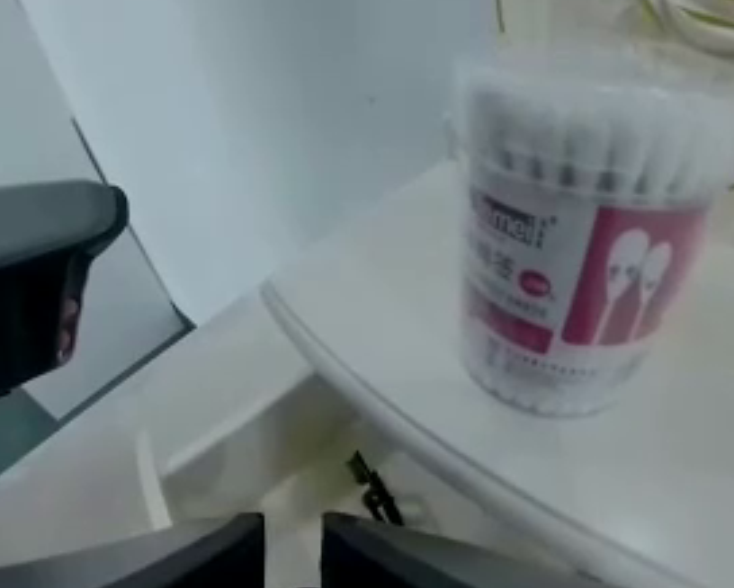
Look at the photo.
Q: What is the true 3D distance from the swab tub at <600, 230> to the surface at <311, 120>?
A: 30.0 cm
Q: How far into the scene is the surface at <446, 176>, counting from the camera?
A: 21.0 cm
Q: For this image, determine the depth of the swab tub at <600, 230>.
A: 6.4 cm
Q: The surface at <330, 49> or the surface at <416, 246>, which one's closer?
A: The surface at <416, 246>
